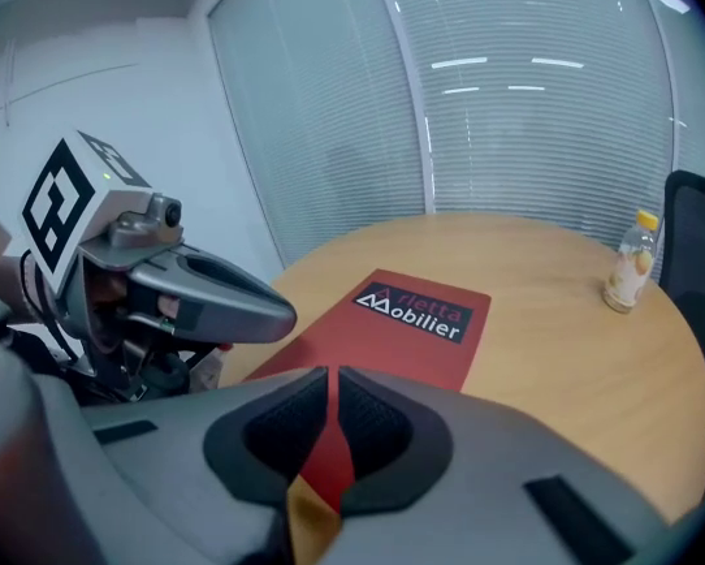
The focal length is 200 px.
Quick one: how much further out is the spot at pixel (x=494, y=146) than the spot at pixel (x=210, y=324) (cm)? 44.5 cm
Quick one: how much further out is the spot at pixel (x=294, y=159) than the spot at pixel (x=442, y=358) (cm)? 74.0 cm
Quick one: how much further out is the spot at pixel (x=197, y=221) than the spot at pixel (x=308, y=311) (cm)? 61.8 cm
